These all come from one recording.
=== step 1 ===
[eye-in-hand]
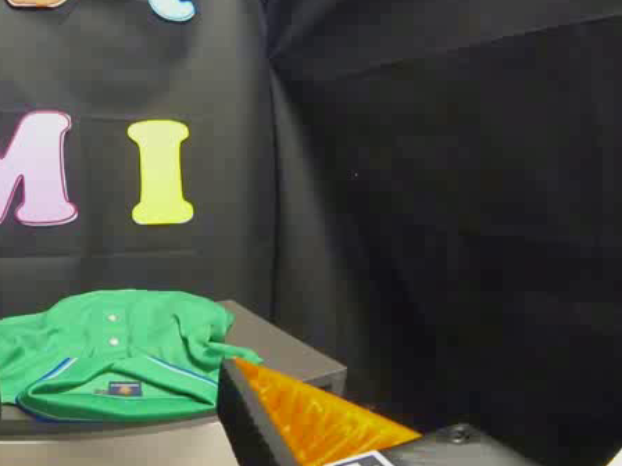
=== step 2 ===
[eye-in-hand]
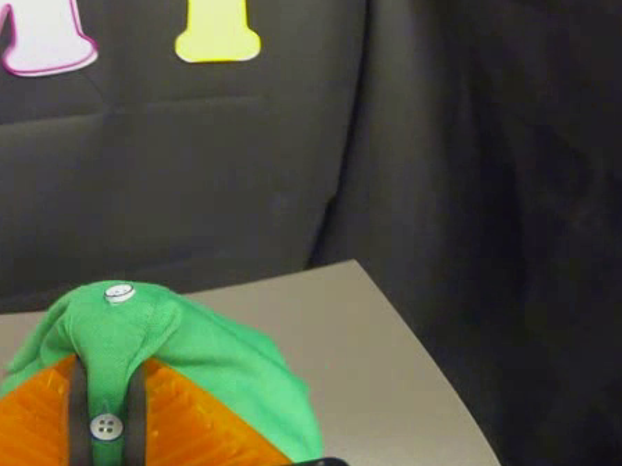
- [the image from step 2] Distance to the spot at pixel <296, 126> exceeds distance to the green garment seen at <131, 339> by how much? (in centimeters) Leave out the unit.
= 74.3
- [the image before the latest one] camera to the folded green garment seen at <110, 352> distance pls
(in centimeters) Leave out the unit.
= 40.1
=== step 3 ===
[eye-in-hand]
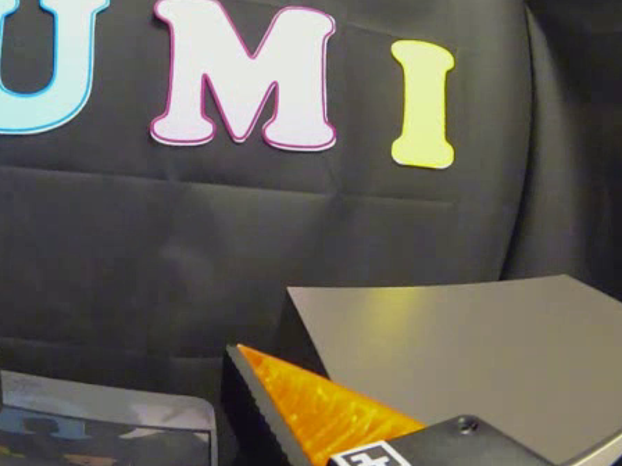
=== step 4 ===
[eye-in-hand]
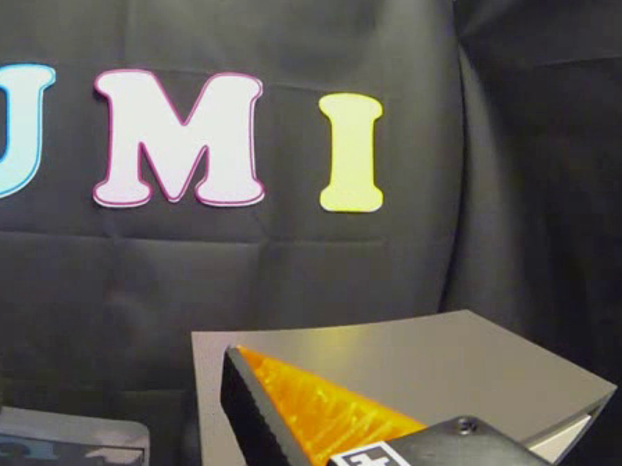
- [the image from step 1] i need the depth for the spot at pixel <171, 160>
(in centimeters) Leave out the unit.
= 108.8
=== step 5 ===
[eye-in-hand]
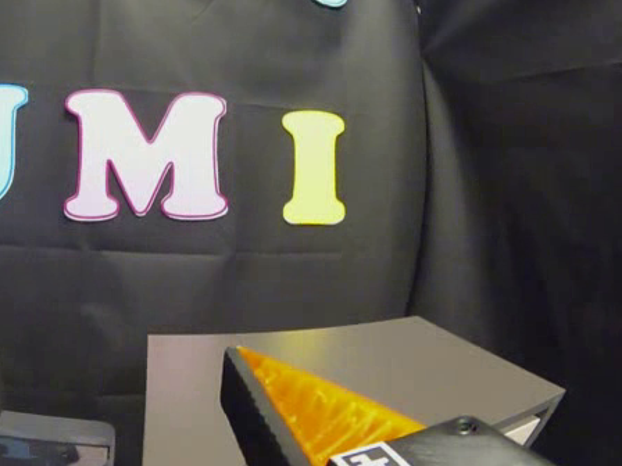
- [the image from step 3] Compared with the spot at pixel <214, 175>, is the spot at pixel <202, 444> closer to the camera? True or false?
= True
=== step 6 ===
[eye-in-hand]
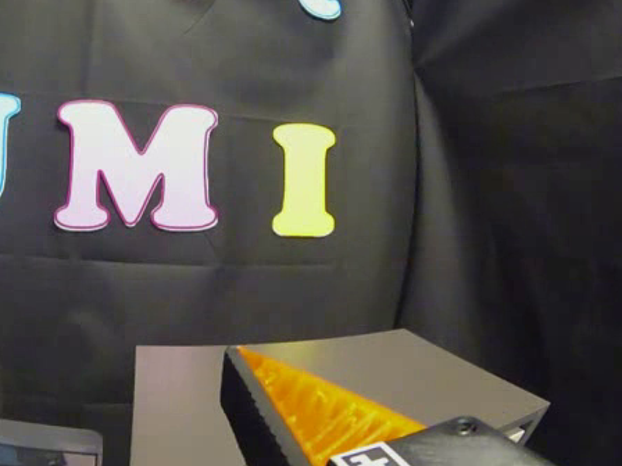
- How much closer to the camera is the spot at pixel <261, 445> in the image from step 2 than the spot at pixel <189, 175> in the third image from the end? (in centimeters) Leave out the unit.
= 78.2
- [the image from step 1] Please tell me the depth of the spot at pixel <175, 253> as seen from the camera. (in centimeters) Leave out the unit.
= 109.7
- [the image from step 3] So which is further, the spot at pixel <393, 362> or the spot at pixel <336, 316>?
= spot at pixel <336, 316>
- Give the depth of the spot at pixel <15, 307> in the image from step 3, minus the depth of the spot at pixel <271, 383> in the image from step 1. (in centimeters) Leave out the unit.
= 53.8
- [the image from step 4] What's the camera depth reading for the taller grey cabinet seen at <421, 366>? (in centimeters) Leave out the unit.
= 42.6
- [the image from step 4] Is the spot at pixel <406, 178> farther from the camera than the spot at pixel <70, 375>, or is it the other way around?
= spot at pixel <406, 178>
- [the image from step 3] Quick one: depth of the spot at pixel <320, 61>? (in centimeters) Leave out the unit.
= 82.5
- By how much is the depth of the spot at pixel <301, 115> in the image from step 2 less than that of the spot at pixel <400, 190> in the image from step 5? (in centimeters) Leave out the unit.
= 28.5
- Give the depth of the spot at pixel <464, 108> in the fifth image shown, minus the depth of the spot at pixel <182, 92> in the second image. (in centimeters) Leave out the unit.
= 33.3
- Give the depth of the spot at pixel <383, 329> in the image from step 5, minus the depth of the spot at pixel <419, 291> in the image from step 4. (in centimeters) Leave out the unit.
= -53.7
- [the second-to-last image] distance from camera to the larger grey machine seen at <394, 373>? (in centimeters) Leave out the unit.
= 44.1
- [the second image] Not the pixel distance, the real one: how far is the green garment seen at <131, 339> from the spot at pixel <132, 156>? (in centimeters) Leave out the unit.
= 66.9
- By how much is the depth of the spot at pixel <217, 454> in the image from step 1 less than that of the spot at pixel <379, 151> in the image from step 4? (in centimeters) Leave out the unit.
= 69.7
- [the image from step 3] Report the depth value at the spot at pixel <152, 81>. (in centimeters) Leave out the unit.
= 70.4
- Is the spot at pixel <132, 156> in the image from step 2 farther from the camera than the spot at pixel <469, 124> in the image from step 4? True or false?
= False
